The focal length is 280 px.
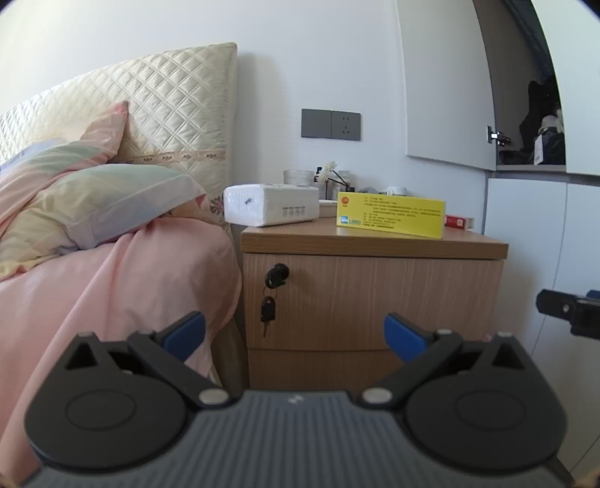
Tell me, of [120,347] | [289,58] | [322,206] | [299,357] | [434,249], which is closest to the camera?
[120,347]

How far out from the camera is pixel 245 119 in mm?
716

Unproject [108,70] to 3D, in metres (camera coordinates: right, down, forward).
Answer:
(-0.567, -0.533, 0.549)

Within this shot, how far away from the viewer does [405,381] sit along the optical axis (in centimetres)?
6.4

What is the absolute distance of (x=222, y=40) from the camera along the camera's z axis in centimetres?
64.8

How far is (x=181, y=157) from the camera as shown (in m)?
0.59

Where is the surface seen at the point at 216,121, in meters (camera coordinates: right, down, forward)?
(-0.200, -0.312, 0.603)

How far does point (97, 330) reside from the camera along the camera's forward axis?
0.16 meters

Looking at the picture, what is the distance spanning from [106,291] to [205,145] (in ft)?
1.62

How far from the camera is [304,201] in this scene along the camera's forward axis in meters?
0.43

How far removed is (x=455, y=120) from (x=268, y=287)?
78.5cm

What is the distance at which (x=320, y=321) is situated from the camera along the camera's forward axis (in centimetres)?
36.5

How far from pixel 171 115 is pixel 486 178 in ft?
3.20

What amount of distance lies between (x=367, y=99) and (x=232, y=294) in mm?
647

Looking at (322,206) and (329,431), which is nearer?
(329,431)

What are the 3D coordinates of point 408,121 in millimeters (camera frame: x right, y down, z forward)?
(322, -376, 707)

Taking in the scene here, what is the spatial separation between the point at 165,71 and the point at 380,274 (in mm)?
707

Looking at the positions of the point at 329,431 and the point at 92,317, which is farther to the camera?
the point at 92,317

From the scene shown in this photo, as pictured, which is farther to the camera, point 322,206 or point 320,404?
point 322,206

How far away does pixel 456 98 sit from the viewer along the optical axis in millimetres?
680

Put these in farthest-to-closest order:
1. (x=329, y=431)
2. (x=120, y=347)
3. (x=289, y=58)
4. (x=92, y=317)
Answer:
(x=289, y=58)
(x=92, y=317)
(x=120, y=347)
(x=329, y=431)

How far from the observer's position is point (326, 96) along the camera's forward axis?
707 millimetres

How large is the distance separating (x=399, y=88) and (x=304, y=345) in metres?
0.77
